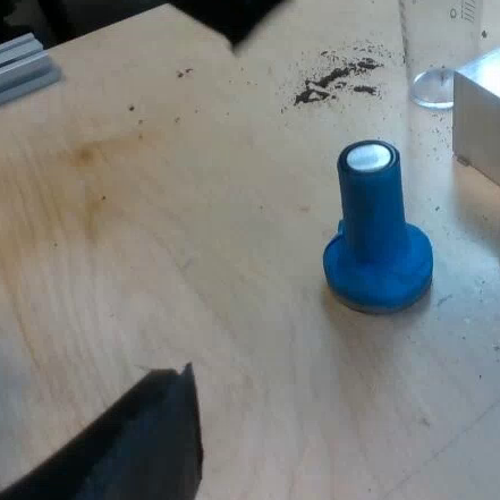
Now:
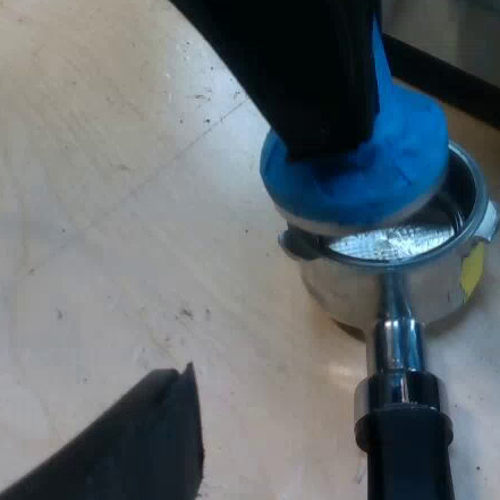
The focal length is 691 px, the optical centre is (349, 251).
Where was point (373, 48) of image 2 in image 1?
moved
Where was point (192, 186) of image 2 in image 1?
[494, 461]
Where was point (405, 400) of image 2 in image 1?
out of view
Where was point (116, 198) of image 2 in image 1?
[419, 461]
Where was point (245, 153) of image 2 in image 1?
out of view
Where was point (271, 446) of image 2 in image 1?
out of view
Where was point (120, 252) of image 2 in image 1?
out of view
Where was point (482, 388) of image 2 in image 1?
out of view
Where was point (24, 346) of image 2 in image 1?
out of view
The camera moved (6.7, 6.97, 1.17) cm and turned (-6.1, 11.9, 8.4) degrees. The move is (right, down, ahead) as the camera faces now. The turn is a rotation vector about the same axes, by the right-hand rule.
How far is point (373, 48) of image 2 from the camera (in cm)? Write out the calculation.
In image 1: it moved, so can't triangulate
Estimated depth ≈ 14.6 cm
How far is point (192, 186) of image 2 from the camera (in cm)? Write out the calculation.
In image 1: (494, 461)
Lens distortion: small
With the camera's turn undone = (494, 461) rotated by (6.1, -11.9, -8.4) degrees = (369, 367)
Disparity in y = 367 - 186 = 181 px
Pixels from centre = 367 - 251 = 116 px
Depth = (focal length · move down - pixels from centre · move ahead) / disparity = (691 · 6.97 - 116 · 1.17) / 181 = (4816.27 - 135.72) / 181 = 4680.55 / 181 = 25.9 cm
